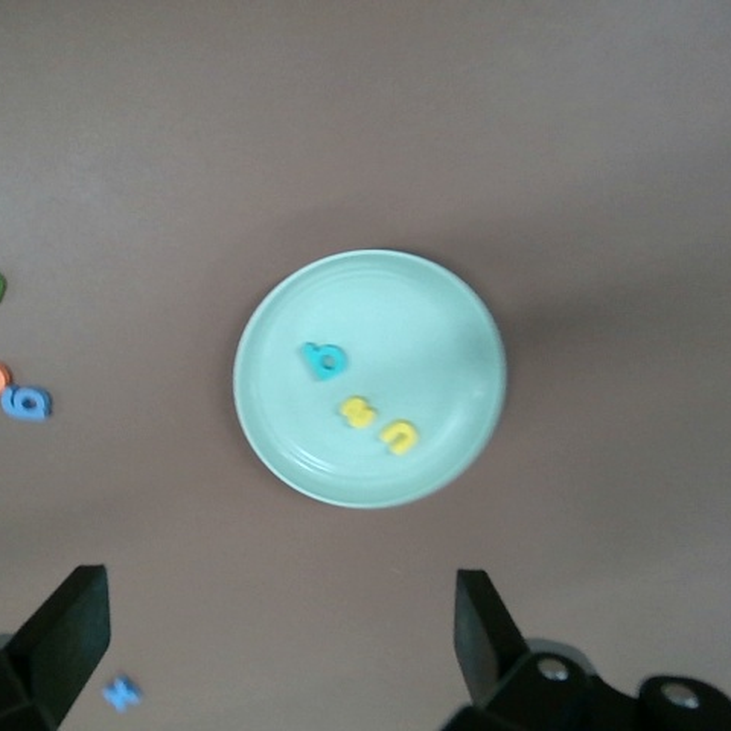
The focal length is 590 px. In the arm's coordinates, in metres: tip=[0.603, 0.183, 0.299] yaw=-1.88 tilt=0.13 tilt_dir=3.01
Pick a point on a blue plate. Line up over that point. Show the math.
Blue plate: at (372, 361)
Going straight down, the gripper lands at: (299, 356)
Gap right in the image ~ 0.056 m
Gap up in the image ~ -0.006 m
Image right, in the arm's axes = (cos(yaw), sin(yaw)) = (cos(-1.88), sin(-1.88)) = (-0.304, -0.953)
Image up, in the arm's axes = (-sin(yaw), cos(yaw)) = (0.953, -0.304)
Move = gap right * image right + gap up * image up = 0.056 * (-0.304, -0.953) + (-0.006) * (0.953, -0.304) = (-0.023, -0.052) m
New position = tip + move = (0.603, 0.183) + (-0.023, -0.052) = (0.580, 0.131) m
Distance to move = sqrt((-0.023)**2 + (-0.052)**2) = 0.057 m
Lined up before the move (within 0.02 m)? 0.057 >= 0.02, so no
